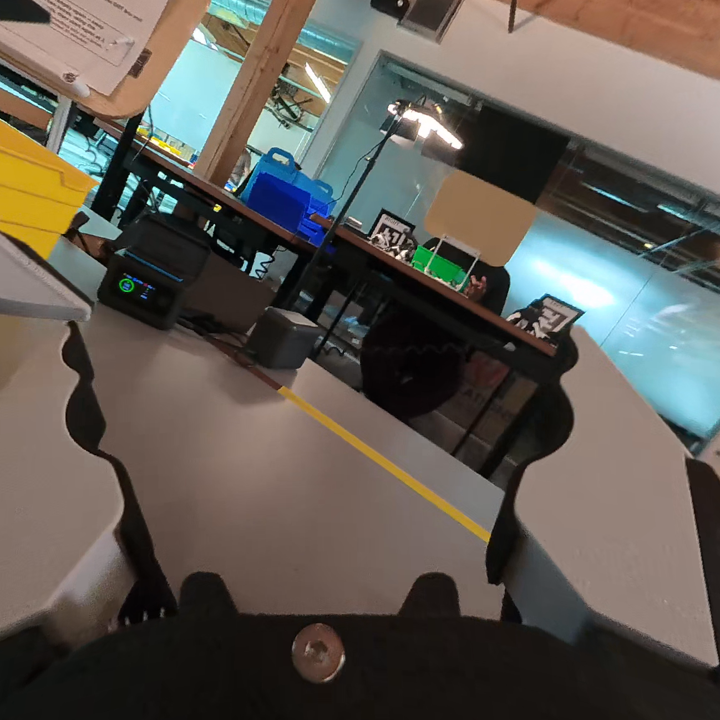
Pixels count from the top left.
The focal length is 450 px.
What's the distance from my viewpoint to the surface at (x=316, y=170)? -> 3.99 metres.
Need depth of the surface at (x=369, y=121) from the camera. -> 3.99 metres.
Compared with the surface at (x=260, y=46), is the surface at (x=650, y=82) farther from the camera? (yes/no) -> Yes.
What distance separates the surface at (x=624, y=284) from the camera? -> 3.60 metres.
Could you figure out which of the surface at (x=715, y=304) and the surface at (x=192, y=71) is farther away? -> The surface at (x=192, y=71).
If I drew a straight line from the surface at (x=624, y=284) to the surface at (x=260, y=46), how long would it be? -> 3.10 metres.
